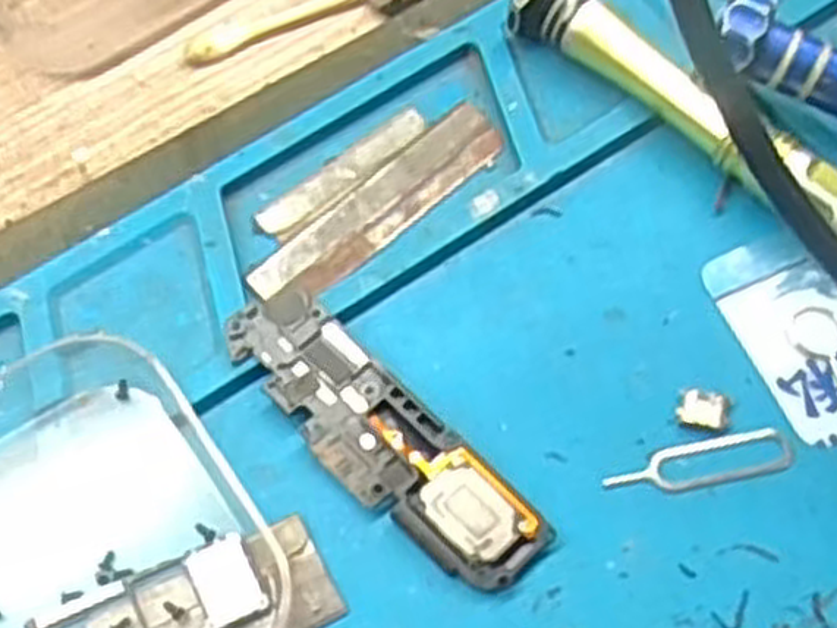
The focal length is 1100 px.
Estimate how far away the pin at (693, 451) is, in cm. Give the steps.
Opposite edges: (600, 485), (791, 446)
Actual size ≈ 3.3 cm
Size in pixels = √((791 - 600)² + (485 - 446)²) = 195 px
Depth = focal length × actual size / size in pixels = 1100 × 3.3 / 195 = 18.6 cm
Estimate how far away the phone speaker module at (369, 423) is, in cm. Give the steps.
Opposite edges: (239, 310), (520, 576)
Actual size ≈ 6.7 cm
Size in pixels = √((520 - 239)² + (576 - 310)²) = 387 px
Depth = focal length × actual size / size in pixels = 1100 × 6.7 / 387 = 19.0 cm
